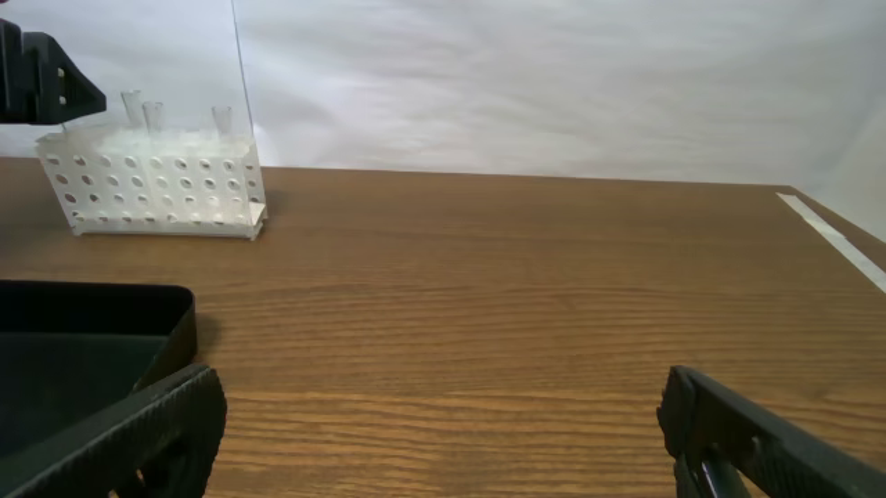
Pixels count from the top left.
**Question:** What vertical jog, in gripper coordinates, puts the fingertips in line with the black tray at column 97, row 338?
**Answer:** down by 13.7cm

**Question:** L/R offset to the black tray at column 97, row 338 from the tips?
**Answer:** left by 25.6cm

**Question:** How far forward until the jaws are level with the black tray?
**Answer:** 18.3cm

